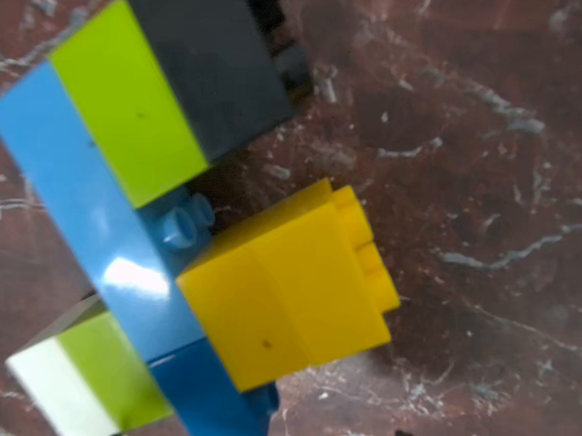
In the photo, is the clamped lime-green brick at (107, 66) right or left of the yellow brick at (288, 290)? left
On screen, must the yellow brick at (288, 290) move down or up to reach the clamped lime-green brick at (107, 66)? up
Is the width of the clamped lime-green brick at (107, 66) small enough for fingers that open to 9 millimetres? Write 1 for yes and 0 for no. 0
